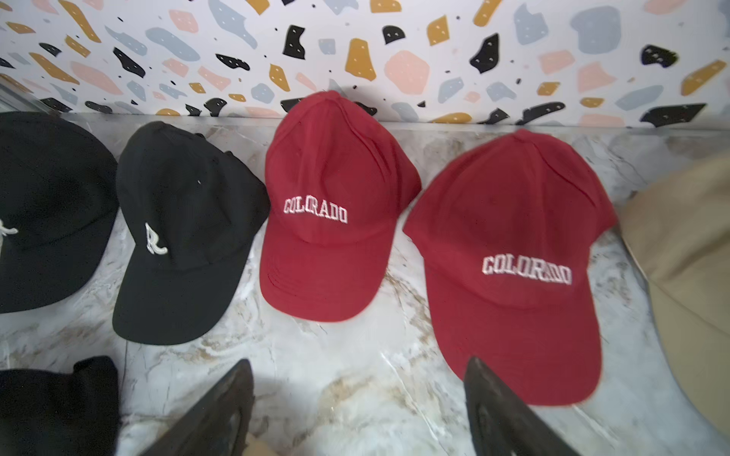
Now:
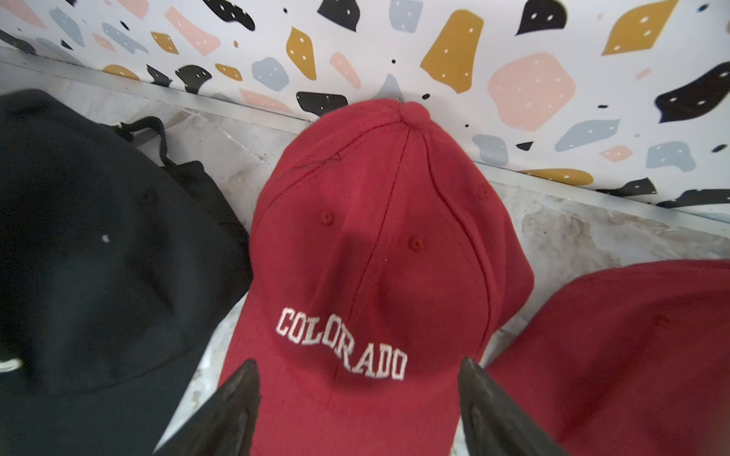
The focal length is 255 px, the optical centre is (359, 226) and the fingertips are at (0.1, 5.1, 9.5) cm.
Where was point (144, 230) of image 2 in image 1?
[215, 176]
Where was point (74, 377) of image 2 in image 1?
[190, 260]
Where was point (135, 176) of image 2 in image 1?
[208, 151]
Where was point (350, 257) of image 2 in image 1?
[311, 167]
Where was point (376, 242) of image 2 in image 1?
[322, 158]
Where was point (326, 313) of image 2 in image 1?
[304, 195]
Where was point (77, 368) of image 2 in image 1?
[191, 254]
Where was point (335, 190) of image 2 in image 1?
[300, 139]
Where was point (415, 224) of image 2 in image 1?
[339, 145]
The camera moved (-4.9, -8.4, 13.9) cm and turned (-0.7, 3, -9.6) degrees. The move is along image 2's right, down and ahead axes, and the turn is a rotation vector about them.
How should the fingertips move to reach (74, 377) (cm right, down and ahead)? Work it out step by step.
In image 1: (190, 260)
Lens distortion: small
Corrected for the turn = (190, 260) rotated by (0.7, -3, 9.6) degrees = (167, 227)
Shift in y = 227 - 377 = -150 px
Pixels from centre = 227 - 226 = 1 px
Depth = (focal length * move down - pixels from centre * move ahead) / shift = (255 * (-8.4) - 1 * 13.9) / (-150) = (-2142 - 13.9) / (-150) = -2155.9 / (-150) = 14.4 cm
Right of the camera: about -16.2 cm
Down from the camera: about 8.0 cm
Offset = (right, down, depth) - fingertips = (-16.2, 8.0, 14.4) - (0.1, 5.1, 9.5) = (-16.3, 2.9, 4.9) cm
Between the fingers? no
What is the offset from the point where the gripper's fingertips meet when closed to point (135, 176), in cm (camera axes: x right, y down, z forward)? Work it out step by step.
In image 1: (208, 151)
Lens distortion: small
Corrected for the turn = (208, 151) rotated by (0.7, -3, 9.6) degrees = (204, 119)
Shift in x = 204 - 135 = 69 px
Pixels from centre = 204 - 359 = -155 px
Depth = (focal length * move right - pixels from centre * move ahead) / shift = (255 * (-4.9) - (-155) * 13.9) / 69 = (-1249.5 - (-2154.5)) / 69 = 905 / 69 = 13.1 cm
Right of the camera: about -11.5 cm
Down from the camera: about -2.4 cm
Offset = (right, down, depth) - fingertips = (-11.5, -2.4, 13.1) - (0.1, 5.1, 9.5) = (-11.6, -7.5, 3.6) cm
Between the fingers? no
